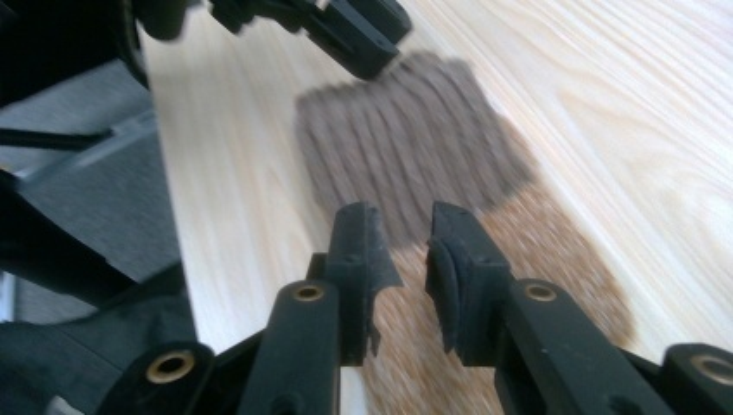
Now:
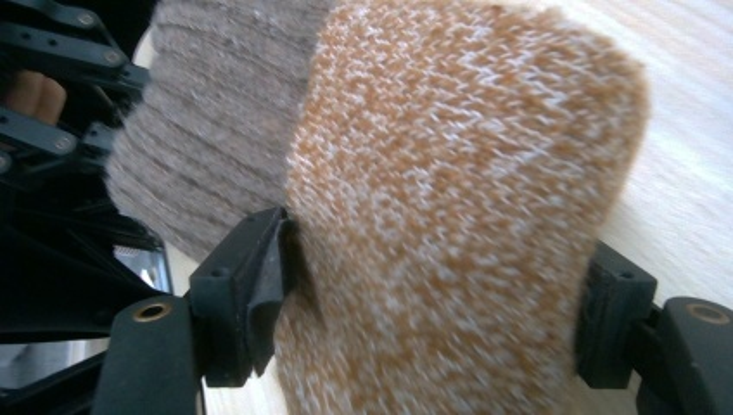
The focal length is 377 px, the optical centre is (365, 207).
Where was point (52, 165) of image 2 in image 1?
moved
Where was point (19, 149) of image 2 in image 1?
moved
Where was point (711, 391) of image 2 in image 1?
on the gripper
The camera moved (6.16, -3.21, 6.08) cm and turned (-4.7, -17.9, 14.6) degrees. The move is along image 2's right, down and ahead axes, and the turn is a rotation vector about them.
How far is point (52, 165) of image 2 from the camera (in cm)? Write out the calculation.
Same point in image 1: it moved, so can't triangulate
Depth by eye ≈ 15.9 cm
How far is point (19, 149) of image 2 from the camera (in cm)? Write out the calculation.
Same point in image 1: it moved, so can't triangulate
Depth by eye ≈ 15.6 cm
